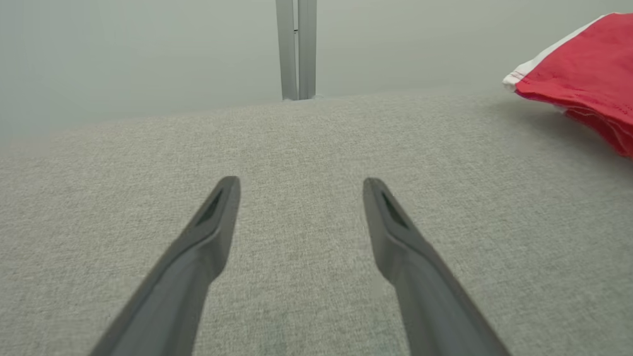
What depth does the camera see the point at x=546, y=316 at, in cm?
15.2 centimetres
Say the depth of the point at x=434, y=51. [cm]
70.8 centimetres
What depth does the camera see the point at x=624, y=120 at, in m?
0.227 metres
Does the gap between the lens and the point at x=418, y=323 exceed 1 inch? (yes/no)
yes
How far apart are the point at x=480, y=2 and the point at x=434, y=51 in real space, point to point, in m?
0.130 metres
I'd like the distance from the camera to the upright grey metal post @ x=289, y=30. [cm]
60.4 centimetres
